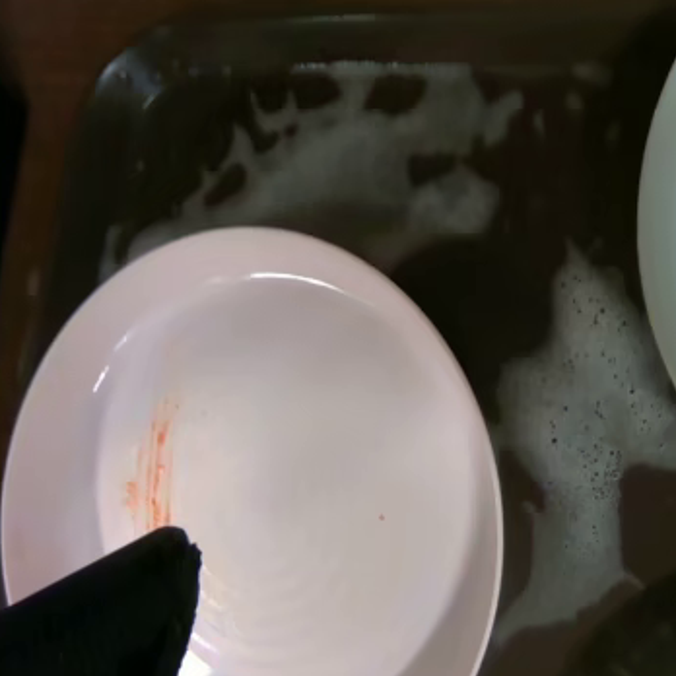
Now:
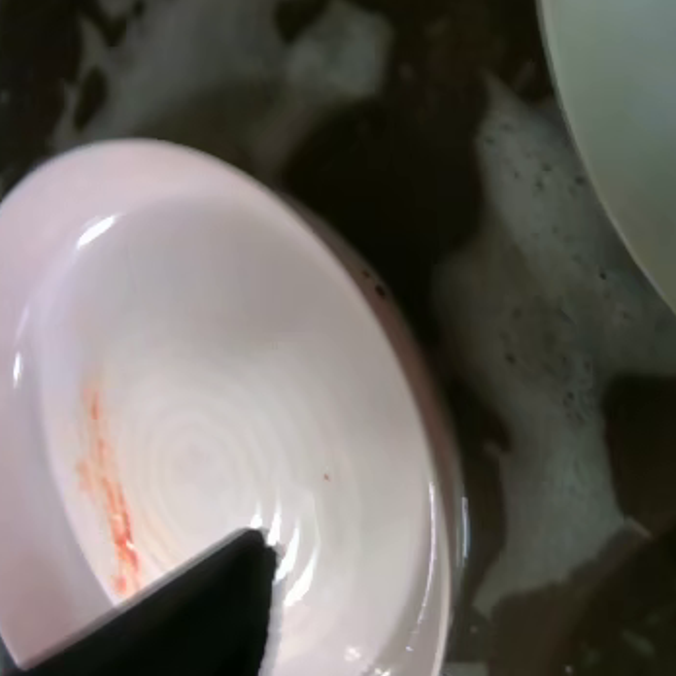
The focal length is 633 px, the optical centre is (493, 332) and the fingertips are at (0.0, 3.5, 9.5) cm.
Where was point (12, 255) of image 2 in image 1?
[135, 292]
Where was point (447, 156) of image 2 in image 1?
[528, 288]
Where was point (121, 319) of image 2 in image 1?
[208, 361]
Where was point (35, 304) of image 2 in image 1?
[136, 333]
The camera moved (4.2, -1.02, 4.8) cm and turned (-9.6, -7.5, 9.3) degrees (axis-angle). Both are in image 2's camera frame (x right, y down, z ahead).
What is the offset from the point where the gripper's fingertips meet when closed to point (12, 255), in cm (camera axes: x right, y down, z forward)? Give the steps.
Match in image 1: (135, 292)
Lens distortion: small
Corrected for the turn = (135, 292) rotated by (9.6, 7.5, -9.3) degrees = (222, 240)
Parallax in x = 222 - 12 = 210 px
Pixels from centre = 222 - 493 = -271 px
Depth = (focal length * move right - pixels from centre * move ahead) / parallax = (633 * 4.2 - (-271) * 4.8) / 210 = (2658.6 - (-1300.8)) / 210 = 3959.4 / 210 = 18.9 cm
Right of the camera ≈ -14.6 cm
Down from the camera ≈ -2.3 cm
Offset = (right, down, depth) - fingertips = (-14.6, -2.3, 18.9) - (0.0, 3.5, 9.5) = (-14.6, -5.8, 9.4) cm
Between the fingers? no
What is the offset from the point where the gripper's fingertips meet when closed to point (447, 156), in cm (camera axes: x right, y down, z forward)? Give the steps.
Match in image 1: (528, 288)
Lens distortion: small
Corrected for the turn = (528, 288) rotated by (9.6, 7.5, -9.3) degrees = (597, 166)
Parallax in x = 597 - 447 = 150 px
Pixels from centre = 597 - 493 = 104 px
Depth = (focal length * move right - pixels from centre * move ahead) / parallax = (633 * 4.2 - 104 * 4.8) / 150 = (2658.6 - 499.2) / 150 = 2159.4 / 150 = 14.4 cm
Right of the camera = (x - centre x) * depth / focal length = (447 - 493) * 14.4 / 633 = -1.0 cm
Down from the camera = (y - centre y) * depth / focal length = (156 - 332) * 14.4 / 633 = -4.0 cm
Offset = (right, down, depth) - fingertips = (-1.0, -4.0, 14.4) - (0.0, 3.5, 9.5) = (-1.0, -7.5, 4.9) cm
Between the fingers? no
